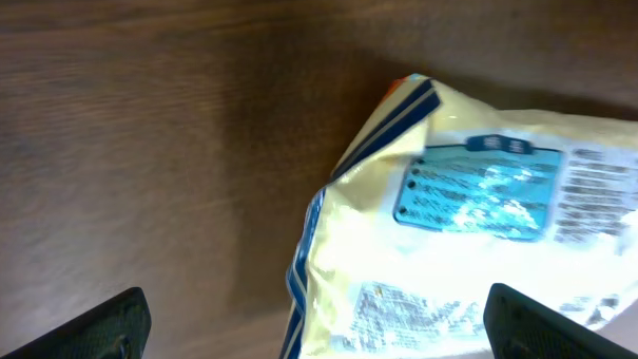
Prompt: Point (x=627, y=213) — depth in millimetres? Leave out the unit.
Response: 145

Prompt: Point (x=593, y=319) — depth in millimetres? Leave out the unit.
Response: 165

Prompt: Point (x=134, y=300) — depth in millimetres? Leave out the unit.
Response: 88

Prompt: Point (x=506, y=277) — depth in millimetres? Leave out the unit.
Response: 141

